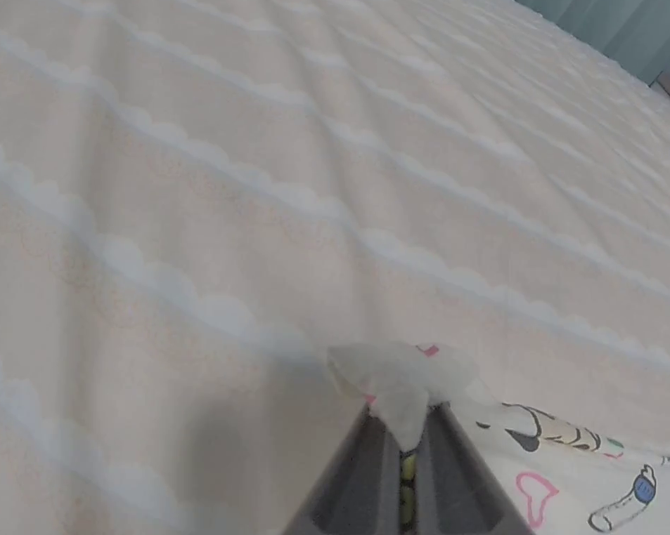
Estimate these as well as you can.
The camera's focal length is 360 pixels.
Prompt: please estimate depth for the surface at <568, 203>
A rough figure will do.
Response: 274 millimetres

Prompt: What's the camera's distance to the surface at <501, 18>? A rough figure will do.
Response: 543 millimetres

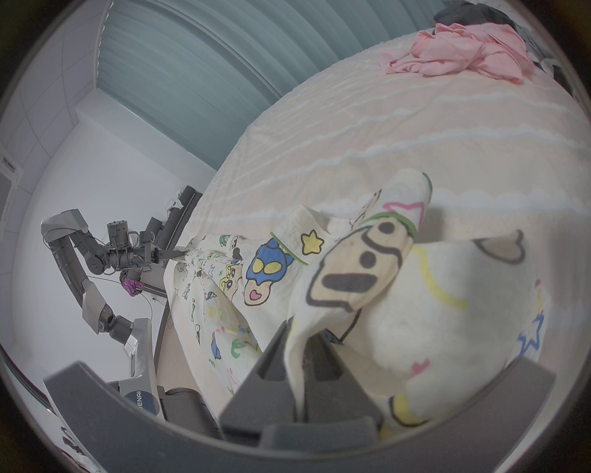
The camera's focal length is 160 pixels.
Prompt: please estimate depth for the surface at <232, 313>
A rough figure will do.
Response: 144 millimetres

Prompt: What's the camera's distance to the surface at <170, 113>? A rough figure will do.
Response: 1326 millimetres

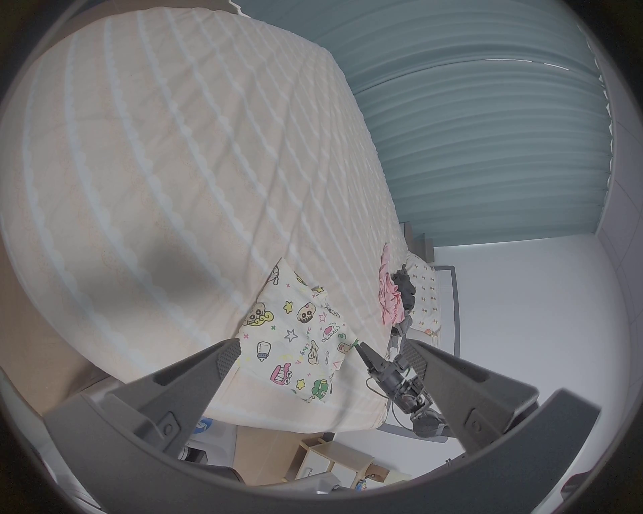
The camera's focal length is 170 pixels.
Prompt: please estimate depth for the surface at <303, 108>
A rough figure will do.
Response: 421 millimetres

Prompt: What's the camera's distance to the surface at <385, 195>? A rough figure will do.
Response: 1070 millimetres

